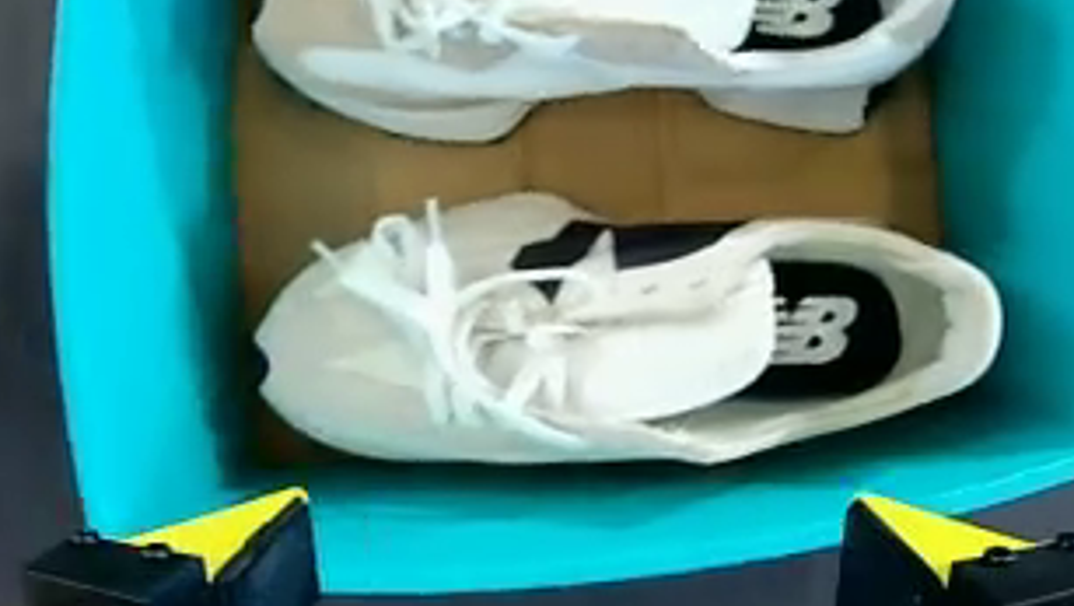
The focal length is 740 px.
1. Does the shoe at (498, 331) measure less than 0.1 metres from side to side? Write 1 for yes and 0 for no.
1
